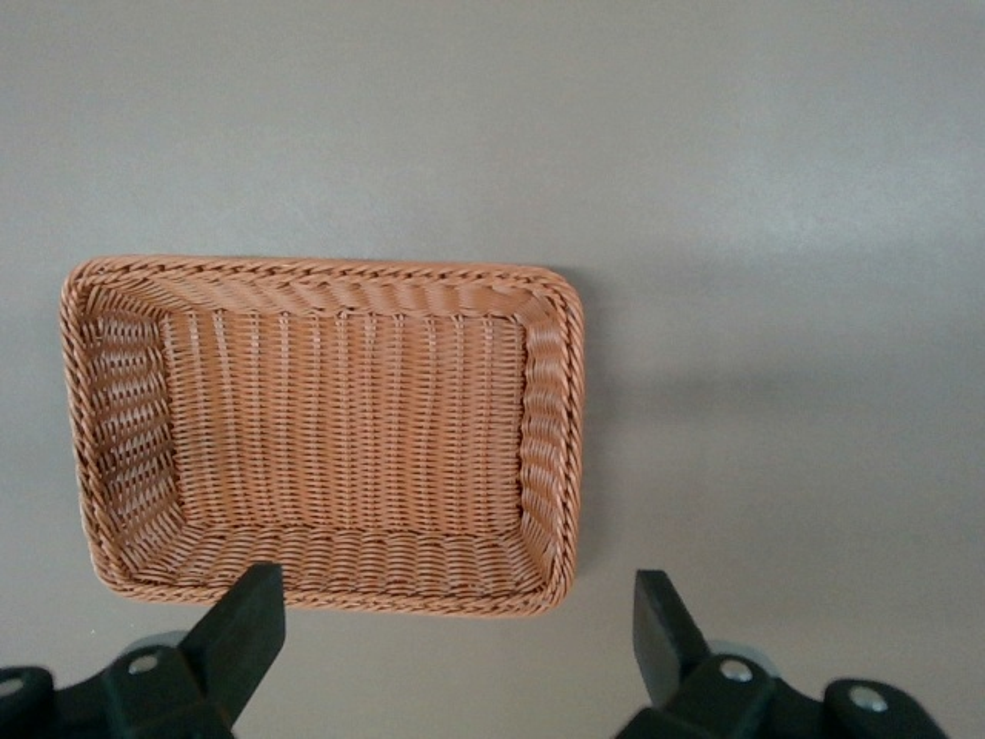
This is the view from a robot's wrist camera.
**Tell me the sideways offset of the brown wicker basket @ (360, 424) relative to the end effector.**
left 9.5 cm

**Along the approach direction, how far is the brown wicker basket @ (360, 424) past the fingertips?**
29.5 cm

